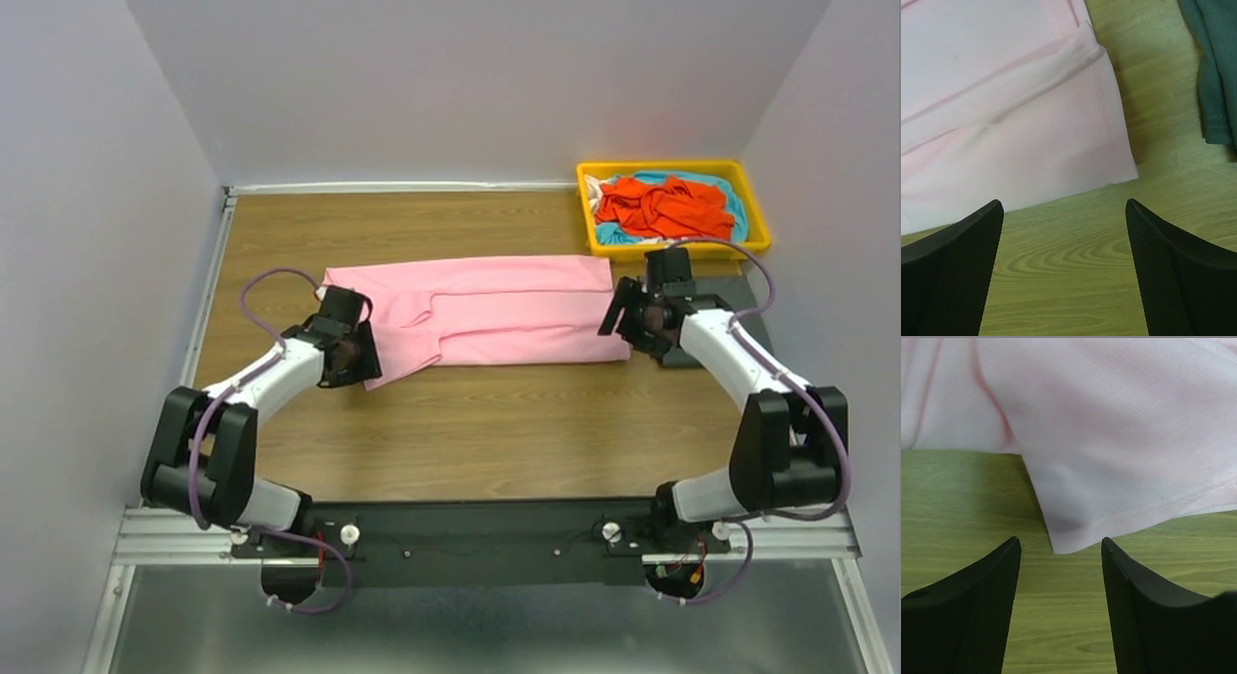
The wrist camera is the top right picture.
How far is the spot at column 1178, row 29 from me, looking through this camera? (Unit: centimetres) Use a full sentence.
The estimated depth of the spot at column 1178, row 29 from the camera is 16.2 centimetres.
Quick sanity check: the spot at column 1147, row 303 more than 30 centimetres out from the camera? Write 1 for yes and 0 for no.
0
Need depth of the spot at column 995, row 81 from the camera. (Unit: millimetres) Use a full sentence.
From the viewpoint of this photo, the spot at column 995, row 81 is 201 millimetres away.
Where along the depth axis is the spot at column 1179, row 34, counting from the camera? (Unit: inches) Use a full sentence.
The depth of the spot at column 1179, row 34 is 6.4 inches.
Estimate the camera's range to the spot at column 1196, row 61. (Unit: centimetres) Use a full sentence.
The camera is separated from the spot at column 1196, row 61 by 16.6 centimetres.
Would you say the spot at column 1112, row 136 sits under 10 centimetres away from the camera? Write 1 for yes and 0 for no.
0
